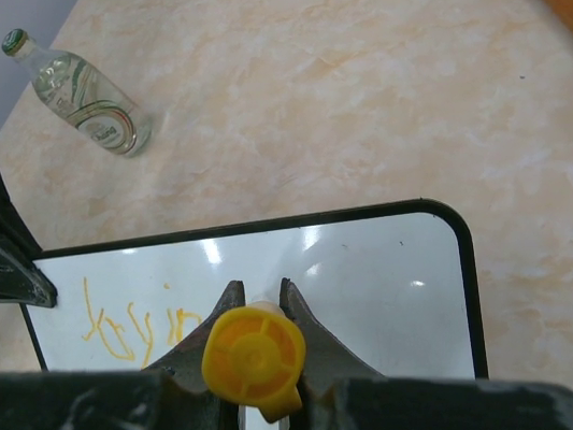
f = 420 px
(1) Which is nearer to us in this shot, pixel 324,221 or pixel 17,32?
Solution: Pixel 324,221.
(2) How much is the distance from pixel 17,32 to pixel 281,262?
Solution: Approximately 0.357m.
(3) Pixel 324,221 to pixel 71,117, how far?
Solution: Approximately 0.358m.
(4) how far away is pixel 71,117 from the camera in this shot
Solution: Approximately 0.440m.
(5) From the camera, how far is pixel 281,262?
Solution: Approximately 0.213m.
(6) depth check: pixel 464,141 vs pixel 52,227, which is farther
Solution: Pixel 52,227.
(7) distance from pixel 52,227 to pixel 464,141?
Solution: Approximately 0.485m.
